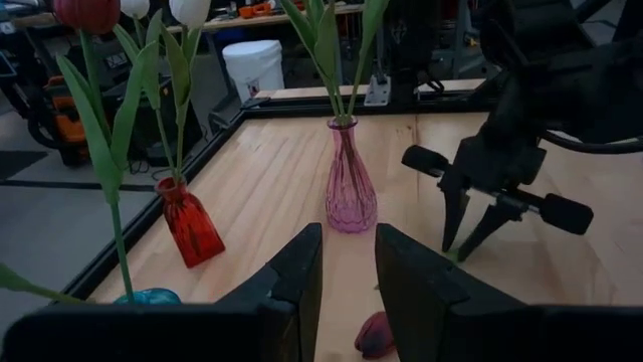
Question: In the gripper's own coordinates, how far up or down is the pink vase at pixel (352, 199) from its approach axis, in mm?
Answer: Go 100 mm down.

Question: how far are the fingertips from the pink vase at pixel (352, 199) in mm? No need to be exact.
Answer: About 294 mm.

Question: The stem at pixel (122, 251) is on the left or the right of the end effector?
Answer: Left for the stem at pixel (122, 251).

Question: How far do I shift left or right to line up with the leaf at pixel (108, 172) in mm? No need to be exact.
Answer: 161 mm to the left, approximately.

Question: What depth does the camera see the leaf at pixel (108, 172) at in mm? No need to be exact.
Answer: The depth is 225 mm.

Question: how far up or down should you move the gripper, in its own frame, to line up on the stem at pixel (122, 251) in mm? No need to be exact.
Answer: Move 75 mm down.

